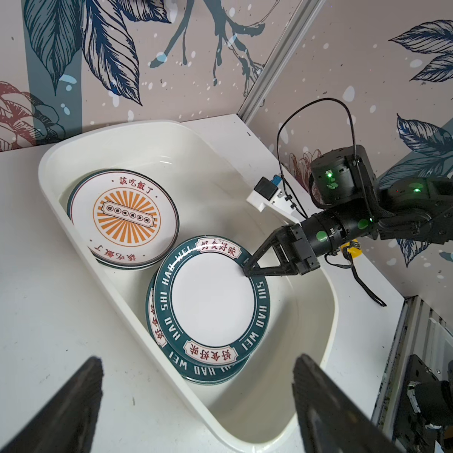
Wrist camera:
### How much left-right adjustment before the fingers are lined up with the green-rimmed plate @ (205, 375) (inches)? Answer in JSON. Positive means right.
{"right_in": 0.4}

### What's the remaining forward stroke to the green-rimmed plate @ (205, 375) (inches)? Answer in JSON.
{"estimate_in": 6.0}

